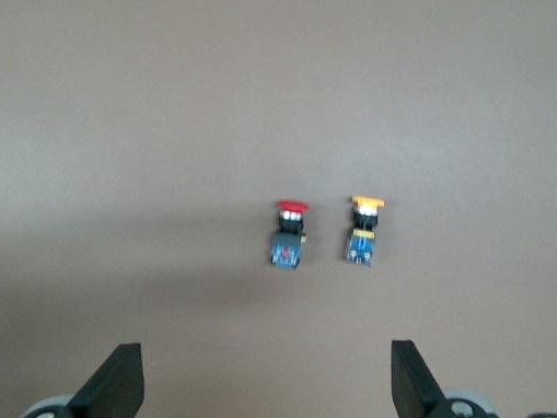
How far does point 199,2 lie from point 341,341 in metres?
0.46

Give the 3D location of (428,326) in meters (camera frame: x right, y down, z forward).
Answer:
(0.185, 0.145, 0.519)

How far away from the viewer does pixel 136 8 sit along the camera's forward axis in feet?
1.74

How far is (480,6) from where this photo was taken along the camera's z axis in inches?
19.31

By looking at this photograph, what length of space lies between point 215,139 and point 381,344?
0.33m

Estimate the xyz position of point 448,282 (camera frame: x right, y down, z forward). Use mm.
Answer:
(208, 91, 514)

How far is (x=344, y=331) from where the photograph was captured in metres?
0.53

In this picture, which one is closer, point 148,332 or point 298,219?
point 298,219

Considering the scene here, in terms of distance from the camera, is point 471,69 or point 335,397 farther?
point 335,397

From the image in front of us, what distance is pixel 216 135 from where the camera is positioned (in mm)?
531

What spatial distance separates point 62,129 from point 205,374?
0.36 metres

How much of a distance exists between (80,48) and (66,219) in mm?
220

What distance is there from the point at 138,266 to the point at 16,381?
0.742 ft

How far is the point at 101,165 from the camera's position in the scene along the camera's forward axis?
54.7cm

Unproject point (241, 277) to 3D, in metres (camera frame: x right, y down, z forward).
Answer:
(-0.046, 0.086, 0.538)

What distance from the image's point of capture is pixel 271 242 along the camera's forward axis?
53.2 cm

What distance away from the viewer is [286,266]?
505 millimetres

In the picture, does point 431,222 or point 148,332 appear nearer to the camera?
point 431,222

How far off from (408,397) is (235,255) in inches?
16.62

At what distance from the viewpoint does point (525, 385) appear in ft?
1.68

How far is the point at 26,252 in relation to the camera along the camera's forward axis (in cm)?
56.2
